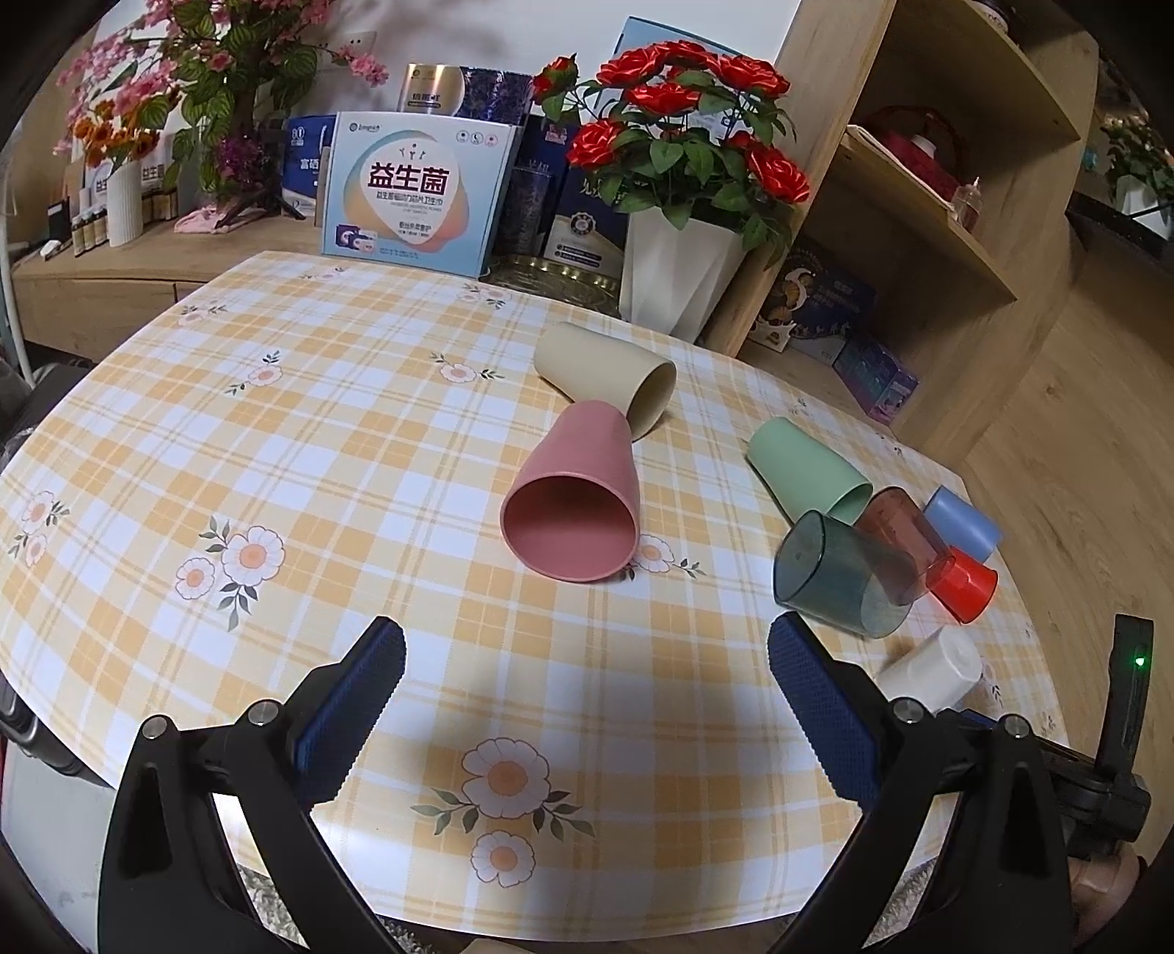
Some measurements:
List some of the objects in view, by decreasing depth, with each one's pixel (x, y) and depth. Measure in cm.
- white vase: [673, 279], 51.4 cm
- light blue box: [424, 191], 49.7 cm
- red artificial rose: [591, 147], 38.8 cm
- red artificial rose: [780, 177], 34.9 cm
- beige cup: [584, 364], 33.8 cm
- green cup: [803, 474], 32.6 cm
- pink cup: [570, 513], 26.6 cm

